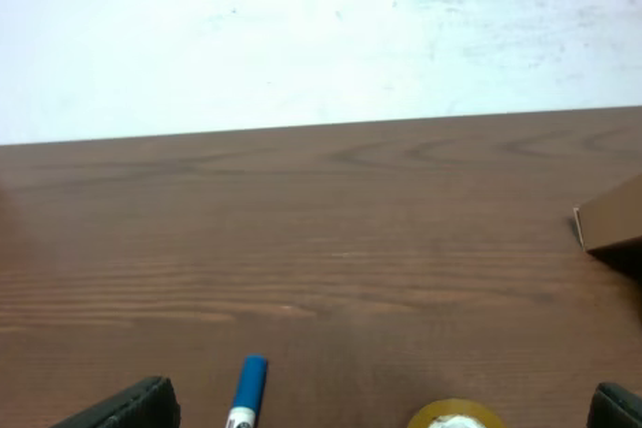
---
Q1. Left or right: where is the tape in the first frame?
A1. right

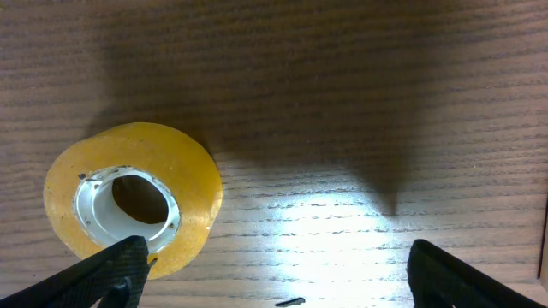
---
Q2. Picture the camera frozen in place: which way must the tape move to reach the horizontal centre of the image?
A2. right

